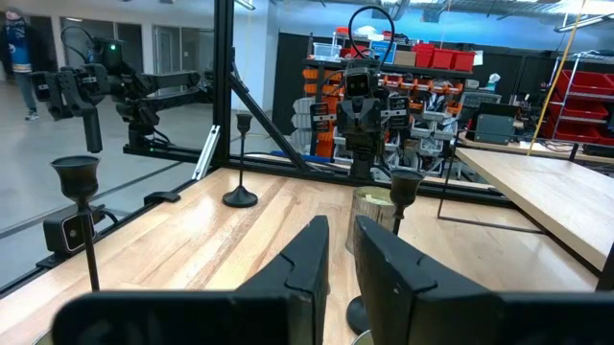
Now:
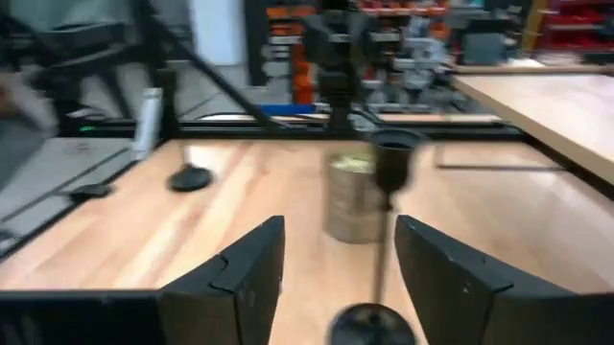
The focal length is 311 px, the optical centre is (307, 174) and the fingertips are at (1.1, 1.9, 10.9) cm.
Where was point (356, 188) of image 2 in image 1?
[373, 215]
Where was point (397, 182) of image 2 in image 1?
[407, 200]
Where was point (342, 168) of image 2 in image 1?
[365, 200]
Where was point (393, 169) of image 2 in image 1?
[405, 192]
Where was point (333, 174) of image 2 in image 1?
[357, 204]
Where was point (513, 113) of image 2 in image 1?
[498, 182]
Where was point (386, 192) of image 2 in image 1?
[399, 205]
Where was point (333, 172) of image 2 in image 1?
[357, 203]
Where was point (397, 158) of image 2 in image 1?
[408, 183]
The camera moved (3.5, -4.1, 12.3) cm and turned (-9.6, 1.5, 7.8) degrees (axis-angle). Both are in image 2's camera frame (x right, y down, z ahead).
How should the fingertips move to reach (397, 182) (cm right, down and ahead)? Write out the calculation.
In image 1: (407, 200)
Lens distortion: small
With the camera's turn undone = (407, 200) rotated by (9.6, -1.5, -7.8) degrees = (397, 135)
Disparity in y = 135 − 182 = -47 px
Pixels from centre = 135 − 174 = -39 px
Depth = (focal length × move down − pixels from centre × move ahead) ÷ disparity = (311 × (-4.1) − (-39) × 12.3) ÷ (-47) = (-1275.1 − (-479.7)) ÷ (-47) = -795.4 ÷ (-47) = 16.9 cm
Right of the camera = (x − centre x) × depth ÷ focal length = (397 − 307) × 16.9 ÷ 311 = 4.9 cm
Down from the camera = (y − centre y) × depth ÷ focal length = (182 − 174) × 16.9 ÷ 311 = 0.4 cm
From the fingertips = (right, down, depth) − fingertips = (4.9, 0.4, 16.9) − (1.1, 1.9, 10.9) = (3.8, -1.5, 6.0) cm
Is that point where the fingertips would close? no
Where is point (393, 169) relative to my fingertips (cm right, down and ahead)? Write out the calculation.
In image 1: (405, 192)
Lens distortion: small
With the camera's turn undone = (405, 192) rotated by (9.6, -1.5, -7.8) degrees = (395, 127)
Disparity in y = 127 − 169 = -42 px
Pixels from centre = 127 − 174 = -47 px
Depth = (focal length × move down − pixels from centre × move ahead) ÷ disparity = (311 × (-4.1) − (-47) × 12.3) ÷ (-42) = (-1275.1 − (-578.1)) ÷ (-42) = -697 ÷ (-42) = 16.6 cm
Right of the camera = (x − centre x) × depth ÷ focal length = (393 − 307) × 16.6 ÷ 311 = 4.6 cm
Down from the camera = (y − centre y) × depth ÷ focal length = (169 − 174) × 16.6 ÷ 311 = -0.3 cm
From the fingertips = (right, down, depth) − fingertips = (4.6, -0.3, 16.6) − (1.1, 1.9, 10.9) = (3.5, -2.2, 5.7) cm
Is that point where the fingertips would close? no
